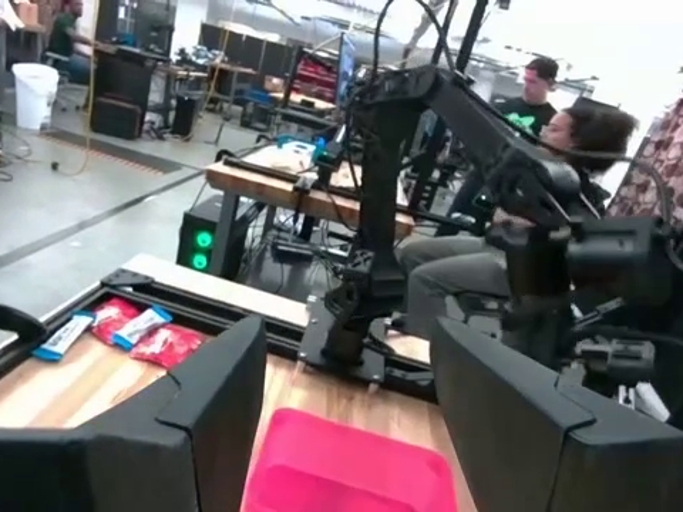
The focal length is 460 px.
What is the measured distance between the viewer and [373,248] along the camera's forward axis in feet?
2.061

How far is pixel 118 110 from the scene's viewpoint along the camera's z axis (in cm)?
485.5

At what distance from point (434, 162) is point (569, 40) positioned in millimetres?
3475

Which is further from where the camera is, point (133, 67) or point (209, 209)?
point (133, 67)

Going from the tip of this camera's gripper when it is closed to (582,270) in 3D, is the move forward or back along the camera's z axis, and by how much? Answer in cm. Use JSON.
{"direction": "forward", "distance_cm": 30.2}

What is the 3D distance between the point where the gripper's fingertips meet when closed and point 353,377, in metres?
0.561

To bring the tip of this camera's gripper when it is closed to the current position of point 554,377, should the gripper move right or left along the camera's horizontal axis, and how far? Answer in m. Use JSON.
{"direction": "right", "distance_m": 0.031}

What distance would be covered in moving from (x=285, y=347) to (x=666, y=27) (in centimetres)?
467.9

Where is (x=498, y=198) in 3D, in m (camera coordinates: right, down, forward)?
(0.153, -0.056, 0.463)

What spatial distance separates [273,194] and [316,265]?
1.167 meters

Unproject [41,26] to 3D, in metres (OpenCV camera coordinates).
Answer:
(-2.986, -2.294, 4.381)

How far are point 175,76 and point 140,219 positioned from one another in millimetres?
2596

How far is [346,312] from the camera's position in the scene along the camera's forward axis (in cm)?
64.0

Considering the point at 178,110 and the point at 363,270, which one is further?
the point at 178,110

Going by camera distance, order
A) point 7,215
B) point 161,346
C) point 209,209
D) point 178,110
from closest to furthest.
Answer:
point 161,346
point 209,209
point 7,215
point 178,110

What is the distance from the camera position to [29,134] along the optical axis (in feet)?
14.234

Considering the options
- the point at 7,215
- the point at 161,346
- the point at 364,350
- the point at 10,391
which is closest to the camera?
the point at 10,391

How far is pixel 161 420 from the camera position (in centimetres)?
5.9

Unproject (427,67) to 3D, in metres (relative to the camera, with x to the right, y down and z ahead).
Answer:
(0.099, -0.220, 0.545)

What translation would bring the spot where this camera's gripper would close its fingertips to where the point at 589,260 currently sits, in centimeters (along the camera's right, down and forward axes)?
(20.8, -1.6, 29.6)

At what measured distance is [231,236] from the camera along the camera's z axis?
1924mm

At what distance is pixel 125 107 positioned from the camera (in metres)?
4.844

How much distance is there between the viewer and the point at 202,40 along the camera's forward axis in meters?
4.932

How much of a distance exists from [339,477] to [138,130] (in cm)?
531.0

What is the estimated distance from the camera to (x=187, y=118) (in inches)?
208.55

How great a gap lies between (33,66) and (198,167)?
1812 millimetres
